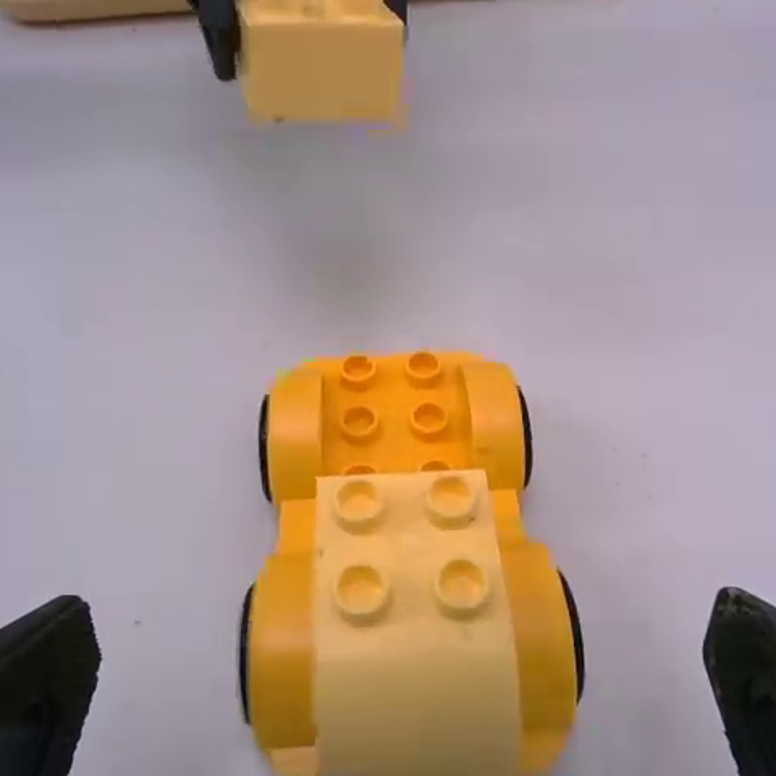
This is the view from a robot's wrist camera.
Is the studded yellow block at (422,411) situated within 1 inch of the tips of the gripper's fingers, straight-line? (Y/N)
N
Which is it in the photo: is the pale yellow block at (416,663) up or down from the studded yellow block at (422,411)?
down
To be at the pale yellow block at (416,663), must the studded yellow block at (422,411) go farther from the camera or closer to it?
closer
